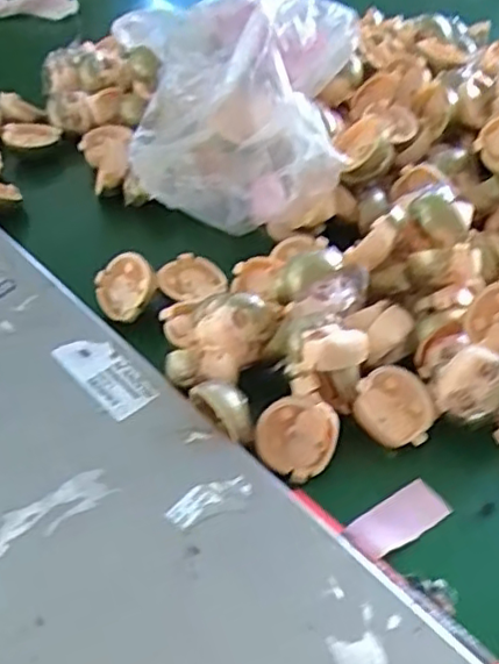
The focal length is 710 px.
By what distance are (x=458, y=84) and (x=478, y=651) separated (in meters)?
0.468

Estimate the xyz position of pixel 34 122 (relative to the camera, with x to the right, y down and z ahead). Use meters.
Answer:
(-0.209, -0.203, 0.693)

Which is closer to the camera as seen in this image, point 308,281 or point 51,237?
point 308,281

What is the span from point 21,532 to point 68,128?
0.442m

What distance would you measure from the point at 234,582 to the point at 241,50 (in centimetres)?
38.9

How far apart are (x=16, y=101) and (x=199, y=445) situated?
17.74 inches

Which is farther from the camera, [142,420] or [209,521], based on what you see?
[142,420]

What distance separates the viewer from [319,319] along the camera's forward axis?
0.438m

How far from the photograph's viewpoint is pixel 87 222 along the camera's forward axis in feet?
2.076

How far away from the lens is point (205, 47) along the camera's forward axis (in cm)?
60.6

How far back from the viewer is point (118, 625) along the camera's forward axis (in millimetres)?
343

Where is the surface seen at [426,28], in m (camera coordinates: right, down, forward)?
(0.174, -0.299, 0.692)

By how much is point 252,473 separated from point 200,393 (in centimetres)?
6.3

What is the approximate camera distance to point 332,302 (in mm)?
454

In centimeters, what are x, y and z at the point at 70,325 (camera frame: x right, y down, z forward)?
(-12.1, -0.5, 48.3)

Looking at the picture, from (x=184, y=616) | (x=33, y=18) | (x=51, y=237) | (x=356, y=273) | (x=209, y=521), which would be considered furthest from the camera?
(x=33, y=18)

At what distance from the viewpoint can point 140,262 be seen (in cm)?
51.8

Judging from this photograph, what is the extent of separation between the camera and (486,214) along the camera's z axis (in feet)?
1.858

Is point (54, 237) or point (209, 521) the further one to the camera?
point (54, 237)

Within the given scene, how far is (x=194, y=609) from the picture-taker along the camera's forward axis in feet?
1.128

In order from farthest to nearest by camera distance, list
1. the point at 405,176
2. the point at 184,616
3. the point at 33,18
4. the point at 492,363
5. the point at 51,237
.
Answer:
the point at 33,18, the point at 51,237, the point at 405,176, the point at 492,363, the point at 184,616

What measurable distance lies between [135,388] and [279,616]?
0.563 feet

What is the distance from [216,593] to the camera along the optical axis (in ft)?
1.143
